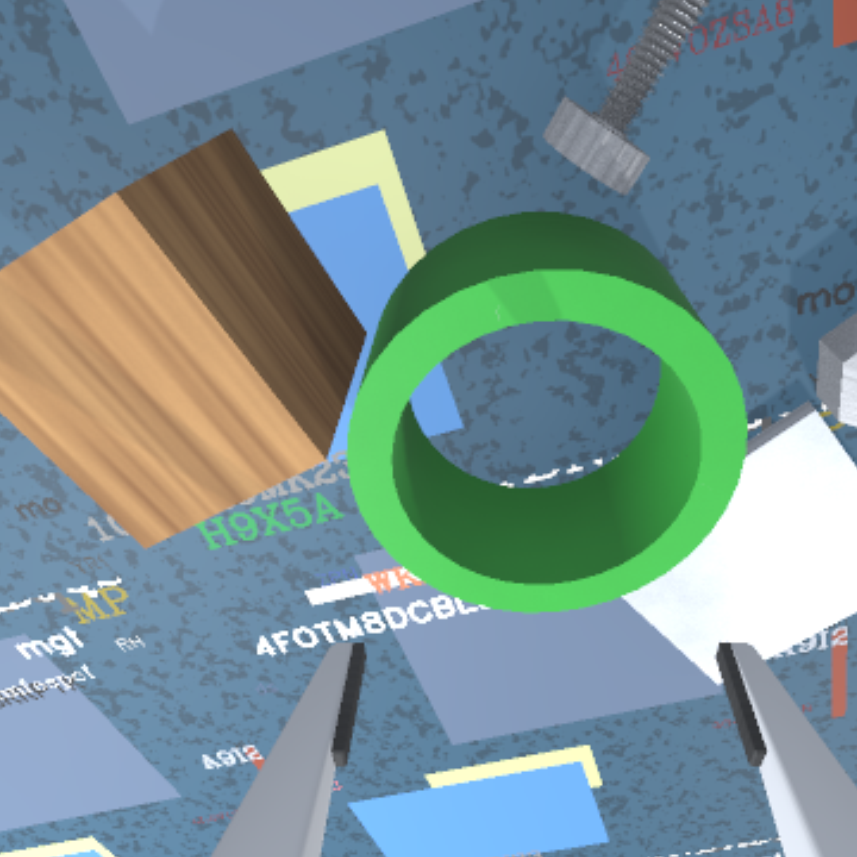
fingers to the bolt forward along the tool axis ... 3.0 in
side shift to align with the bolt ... Right by 1.0 in
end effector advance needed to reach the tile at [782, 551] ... 3.3 in
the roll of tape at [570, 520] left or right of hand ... Right
